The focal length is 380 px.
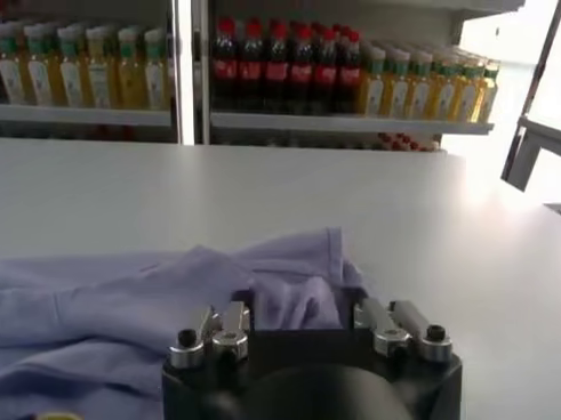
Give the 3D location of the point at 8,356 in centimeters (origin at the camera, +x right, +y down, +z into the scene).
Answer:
(-15.2, 8.2, 21.3)

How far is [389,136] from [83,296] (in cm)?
126.5

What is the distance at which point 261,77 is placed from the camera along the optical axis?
3.506ft

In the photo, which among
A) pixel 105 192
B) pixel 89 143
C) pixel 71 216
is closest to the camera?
pixel 71 216

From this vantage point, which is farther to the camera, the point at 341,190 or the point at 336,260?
the point at 341,190

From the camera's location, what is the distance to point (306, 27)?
42.73 inches

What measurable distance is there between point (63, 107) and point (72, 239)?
84.9 centimetres

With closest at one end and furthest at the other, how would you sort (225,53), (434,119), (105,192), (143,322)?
(143,322) → (105,192) → (225,53) → (434,119)

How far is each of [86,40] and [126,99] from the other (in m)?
0.174

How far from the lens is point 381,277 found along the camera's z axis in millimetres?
313

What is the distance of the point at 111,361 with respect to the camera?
240 millimetres

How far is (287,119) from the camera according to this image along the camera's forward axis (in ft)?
3.565

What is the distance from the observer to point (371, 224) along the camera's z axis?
39.4cm

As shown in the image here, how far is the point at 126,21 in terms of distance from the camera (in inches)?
49.29

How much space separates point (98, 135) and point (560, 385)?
1.292 metres

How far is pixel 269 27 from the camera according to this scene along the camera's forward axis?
1.196 metres

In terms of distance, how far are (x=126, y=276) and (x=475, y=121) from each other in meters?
1.187

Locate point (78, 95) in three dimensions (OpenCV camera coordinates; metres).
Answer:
(-0.543, -0.308, 1.029)

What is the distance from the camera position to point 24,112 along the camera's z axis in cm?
101.1

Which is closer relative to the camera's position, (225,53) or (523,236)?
(523,236)

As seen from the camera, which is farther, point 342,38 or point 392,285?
point 342,38

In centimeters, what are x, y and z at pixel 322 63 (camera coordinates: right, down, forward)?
(11.8, -40.9, 105.8)

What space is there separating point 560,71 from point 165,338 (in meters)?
2.206
